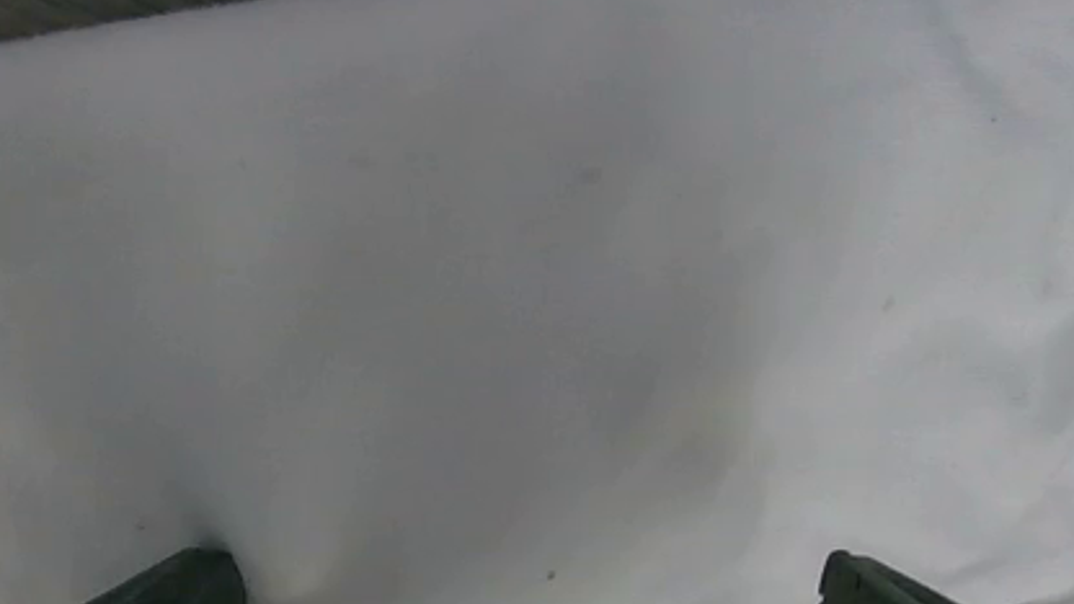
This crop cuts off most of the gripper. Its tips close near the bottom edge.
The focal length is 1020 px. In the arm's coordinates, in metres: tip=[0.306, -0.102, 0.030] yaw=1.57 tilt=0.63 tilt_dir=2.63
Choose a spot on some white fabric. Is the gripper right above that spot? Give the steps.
White fabric: pixel (551, 295)
Going straight down, the gripper lands at: (489, 531)
Gap right in the picture ≈ 0.010 m
Gap up in the picture ≈ 0.038 m
Picture right, in the arm's axes = (cos(yaw), sin(yaw)) = (cos(1.57), sin(1.57)) = (0.001, 1.000)
Picture up, in the arm's axes = (-sin(yaw), cos(yaw)) = (-1.000, 0.001)
Move = gap right · picture right + gap up · picture up = 0.010 · (0.001, 1.000) + 0.038 · (-1.000, 0.001) = (-0.038, 0.010) m
New position = tip + move = (0.306, -0.102) + (-0.038, 0.010) = (0.268, -0.092) m
Length of the move = √((-0.038)² + 0.010²) = 0.039 m
Lined up (within 0.02 m)? 0.039 ≥ 0.02, so no
